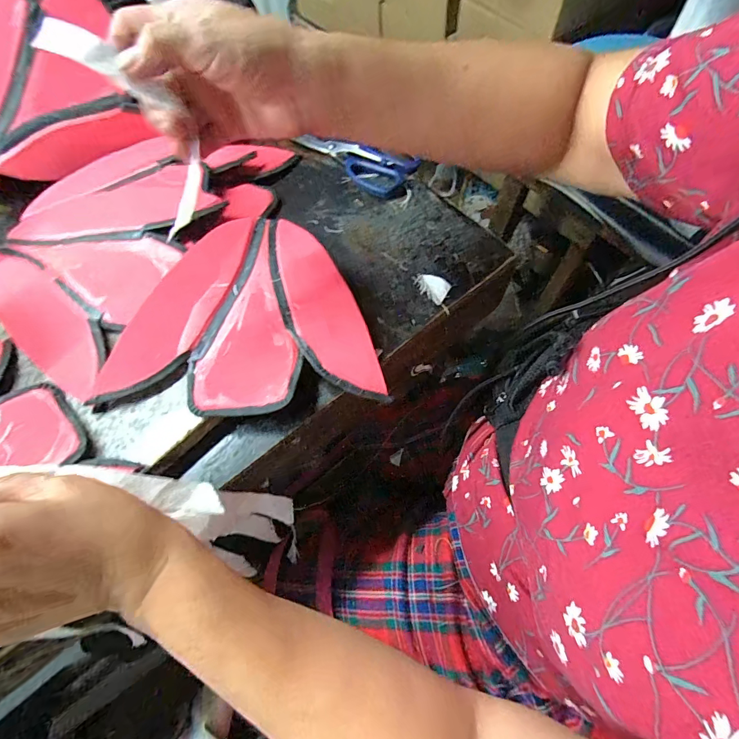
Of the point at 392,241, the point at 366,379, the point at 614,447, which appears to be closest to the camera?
the point at 614,447

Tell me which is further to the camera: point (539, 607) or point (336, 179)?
point (336, 179)

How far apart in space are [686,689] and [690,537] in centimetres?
5.8

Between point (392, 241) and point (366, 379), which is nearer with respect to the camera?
point (366, 379)

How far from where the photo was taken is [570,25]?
25.07 inches

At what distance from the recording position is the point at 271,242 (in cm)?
39.6

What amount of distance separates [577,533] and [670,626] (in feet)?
0.23

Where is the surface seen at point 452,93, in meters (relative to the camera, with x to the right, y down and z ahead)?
(0.058, -0.190, 0.277)

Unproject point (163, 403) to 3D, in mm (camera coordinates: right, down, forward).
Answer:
(-173, 30, 326)

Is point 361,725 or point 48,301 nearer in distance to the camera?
point 361,725

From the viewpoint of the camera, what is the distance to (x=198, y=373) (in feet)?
1.09

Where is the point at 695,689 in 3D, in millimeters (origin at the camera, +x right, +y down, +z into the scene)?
(126, 124, 140)

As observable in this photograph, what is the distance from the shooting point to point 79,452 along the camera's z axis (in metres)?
0.30

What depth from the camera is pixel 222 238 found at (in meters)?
0.39

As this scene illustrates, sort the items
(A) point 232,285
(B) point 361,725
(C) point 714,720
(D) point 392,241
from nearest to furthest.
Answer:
(C) point 714,720 → (B) point 361,725 → (A) point 232,285 → (D) point 392,241

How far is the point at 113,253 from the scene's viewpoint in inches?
14.92

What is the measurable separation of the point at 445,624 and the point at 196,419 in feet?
1.01

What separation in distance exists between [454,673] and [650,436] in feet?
1.00

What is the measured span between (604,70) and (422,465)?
17.40 inches

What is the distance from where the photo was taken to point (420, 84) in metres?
0.27

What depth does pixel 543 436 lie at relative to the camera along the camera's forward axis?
0.946ft

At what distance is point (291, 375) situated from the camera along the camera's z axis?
0.32 metres
